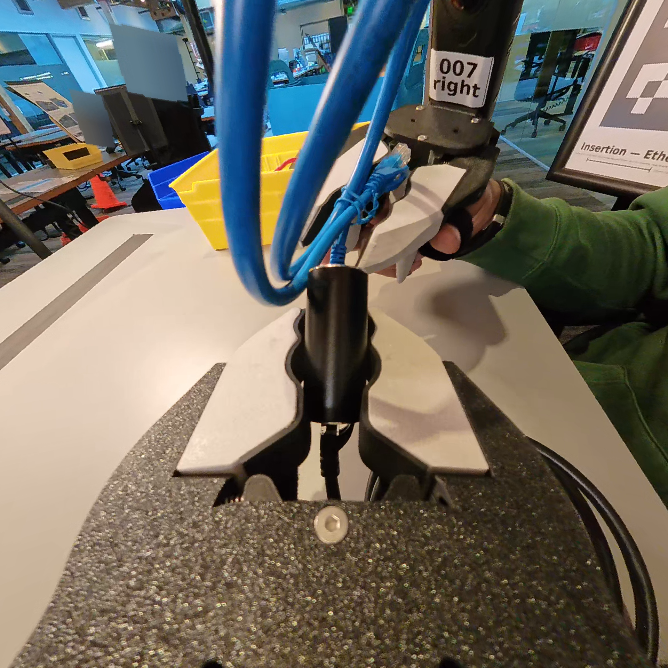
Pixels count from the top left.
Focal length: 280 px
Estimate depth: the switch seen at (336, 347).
About 0.089 meters
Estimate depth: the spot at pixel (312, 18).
About 4.677 meters
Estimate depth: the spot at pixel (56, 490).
About 0.205 meters
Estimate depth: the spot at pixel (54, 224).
About 3.239 meters
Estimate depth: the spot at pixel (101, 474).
About 0.209 meters
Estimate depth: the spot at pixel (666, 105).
About 0.407 meters
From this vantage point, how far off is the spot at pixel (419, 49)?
About 0.790 meters
